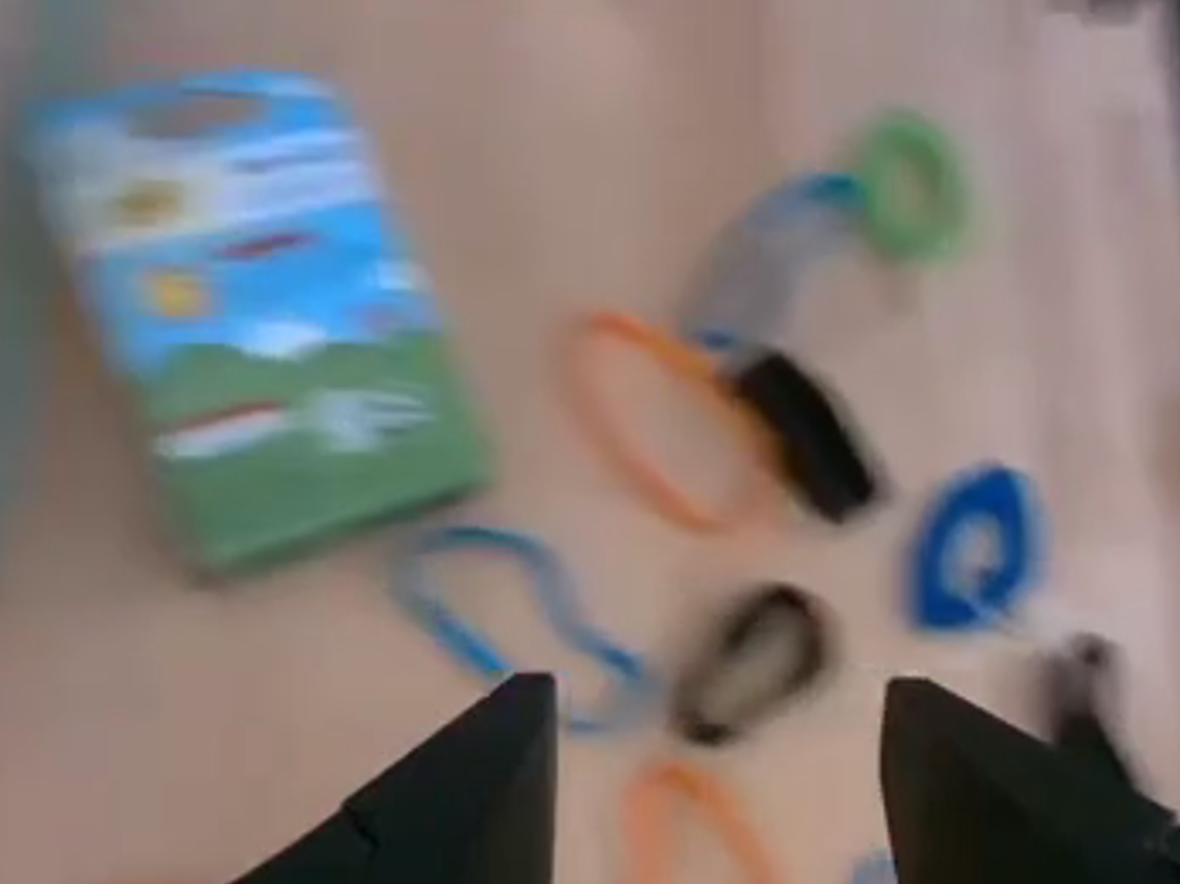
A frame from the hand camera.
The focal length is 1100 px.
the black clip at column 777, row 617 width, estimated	2.6 cm
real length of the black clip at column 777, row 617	5.4 cm
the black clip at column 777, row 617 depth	31.1 cm
